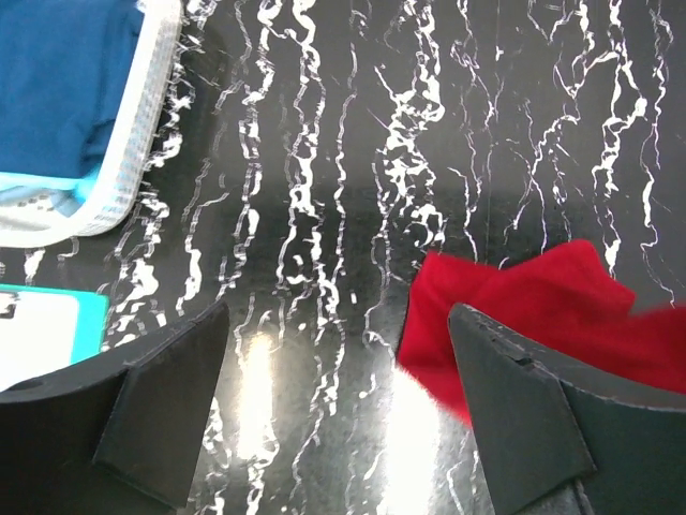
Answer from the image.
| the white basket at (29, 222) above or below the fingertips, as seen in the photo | Above. |
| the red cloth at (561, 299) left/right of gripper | Right. |
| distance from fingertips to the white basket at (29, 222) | 0.438 meters. |
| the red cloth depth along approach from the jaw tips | 0.152 meters. |
